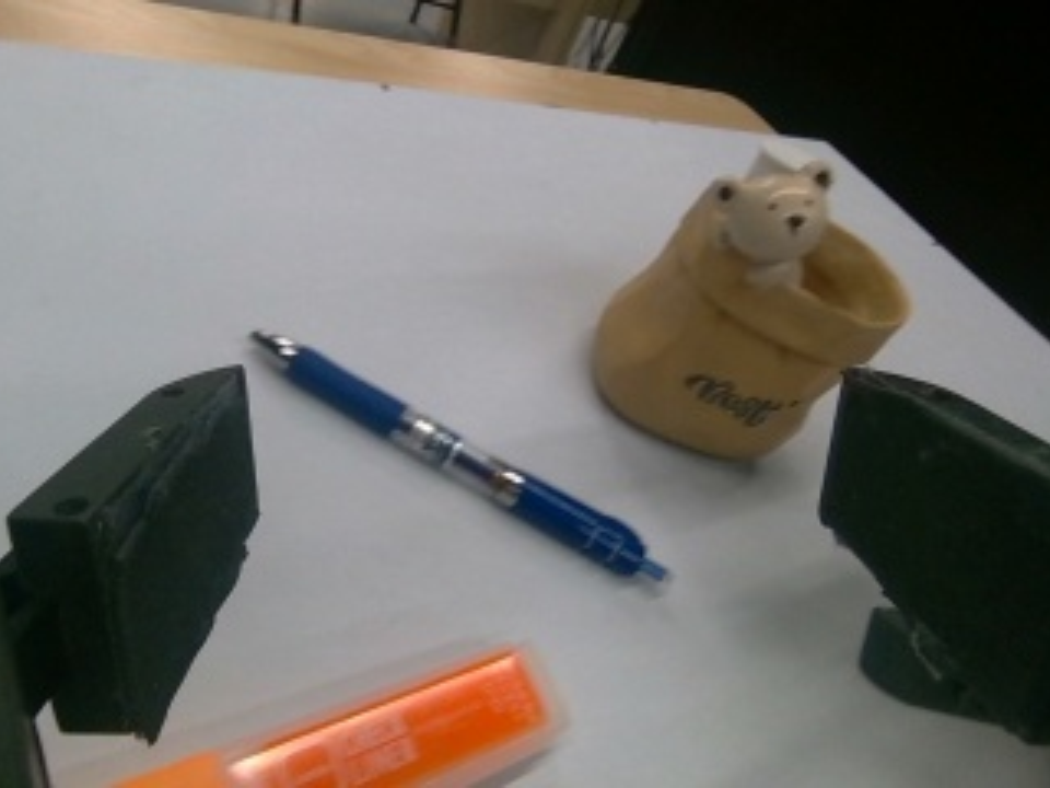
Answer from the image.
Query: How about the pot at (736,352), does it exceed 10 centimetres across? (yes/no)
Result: No
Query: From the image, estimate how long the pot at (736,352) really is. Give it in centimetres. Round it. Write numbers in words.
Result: Eleven centimetres
